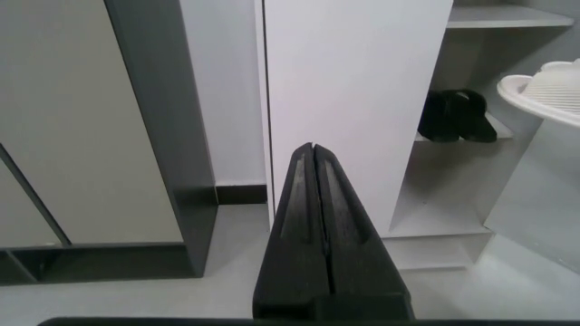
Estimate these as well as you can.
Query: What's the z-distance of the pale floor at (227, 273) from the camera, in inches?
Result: about 28.9 inches
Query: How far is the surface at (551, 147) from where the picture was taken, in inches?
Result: about 20.2 inches
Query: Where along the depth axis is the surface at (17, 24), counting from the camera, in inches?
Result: about 14.8 inches
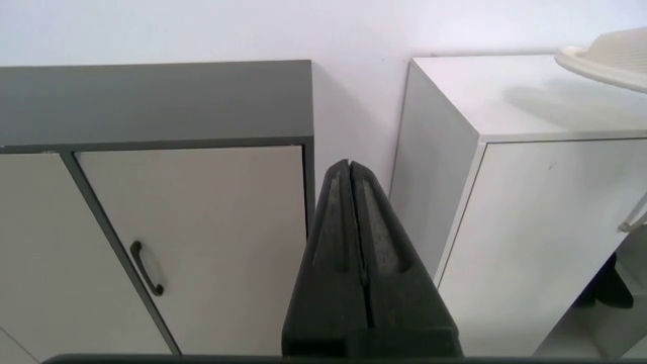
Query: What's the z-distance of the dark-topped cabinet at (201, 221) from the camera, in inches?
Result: about 16.7 inches
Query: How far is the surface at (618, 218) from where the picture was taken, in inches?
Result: about 17.4 inches
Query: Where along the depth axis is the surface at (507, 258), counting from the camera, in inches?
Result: about 18.9 inches
